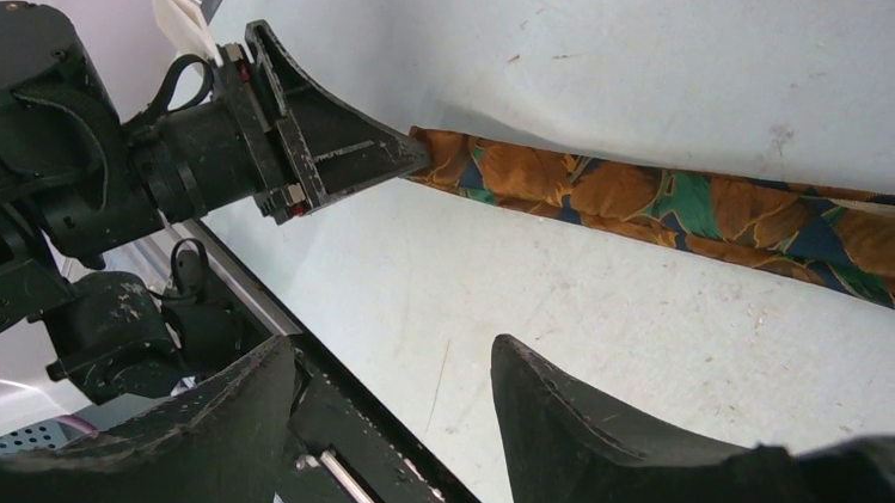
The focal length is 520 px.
Query: How much space is there between your fingertips and the fabric at x=808, y=233 in millimetres? Reply in plain English.
Result: The fabric at x=808, y=233 lies roughly 206 millimeters from the fingertips.
